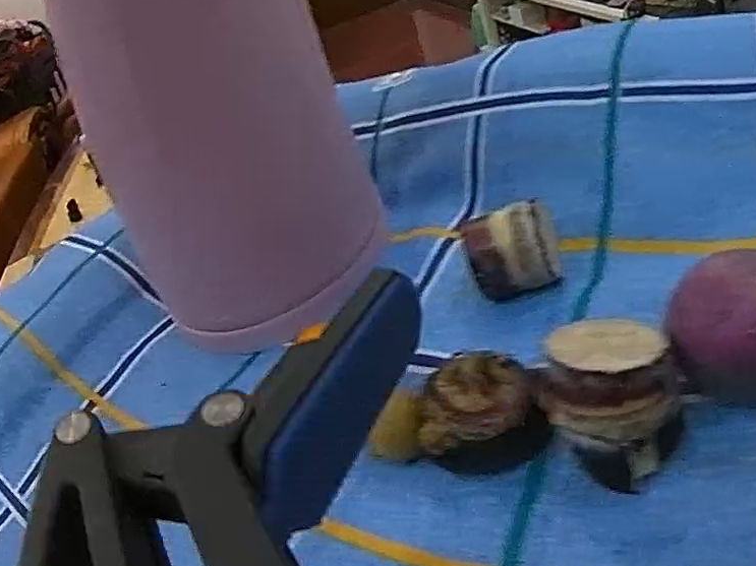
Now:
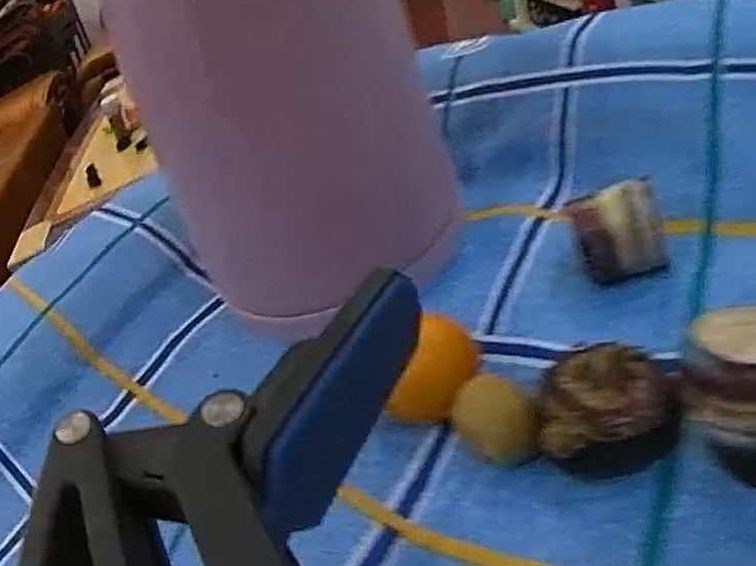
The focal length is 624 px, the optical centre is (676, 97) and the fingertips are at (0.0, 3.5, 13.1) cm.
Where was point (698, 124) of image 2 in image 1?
[596, 146]
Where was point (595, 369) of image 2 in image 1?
[464, 374]
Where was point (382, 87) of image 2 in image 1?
[303, 123]
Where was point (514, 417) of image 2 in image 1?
[401, 417]
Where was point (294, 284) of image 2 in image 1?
[232, 303]
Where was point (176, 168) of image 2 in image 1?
[127, 201]
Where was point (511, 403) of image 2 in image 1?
[401, 406]
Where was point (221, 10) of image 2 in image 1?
[155, 59]
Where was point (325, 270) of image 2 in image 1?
[259, 290]
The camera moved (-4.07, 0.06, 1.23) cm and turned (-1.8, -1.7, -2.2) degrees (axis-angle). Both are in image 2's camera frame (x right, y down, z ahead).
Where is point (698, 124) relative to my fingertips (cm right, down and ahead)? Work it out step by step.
Match in image 1: (596, 146)
Lens distortion: small
With the camera's turn undone = (596, 146) rotated by (1.8, 1.7, 2.2) degrees = (613, 123)
Parallax in x = 613 - 698 = -85 px
Pixels from centre = 613 - 676 = -63 px
Depth = (focal length · move right - pixels from centre · move ahead) / parallax = (624 · (-4.07) - (-63) · 1.23) / (-85) = (-2539.68 - (-77.49)) / (-85) = -2462.19 / (-85) = 29.0 cm
Right of the camera = (x - centre x) · depth / focal length = (698 - 676) · 29.0 / 624 = 1.0 cm
Down from the camera = (y - centre y) · depth / focal length = (124 - 97) · 29.0 / 624 = 1.3 cm
From the fingertips = (right, down, depth) - fingertips = (1.0, 1.3, 29.0) - (0.0, 3.5, 13.1) = (1.0, -2.2, 15.9) cm
Between the fingers? no
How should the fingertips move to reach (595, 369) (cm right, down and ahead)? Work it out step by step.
Match in image 1: (464, 374)
Lens distortion: too large to triangulate
Depth by eye ≈ 16.7 cm
Right of the camera ≈ -2.3 cm
Down from the camera ≈ 7.8 cm
From the fingertips = (right, down, depth) - fingertips = (-2.3, 7.8, 16.7) - (0.0, 3.5, 13.1) = (-2.3, 4.3, 3.6) cm
Between the fingers? no
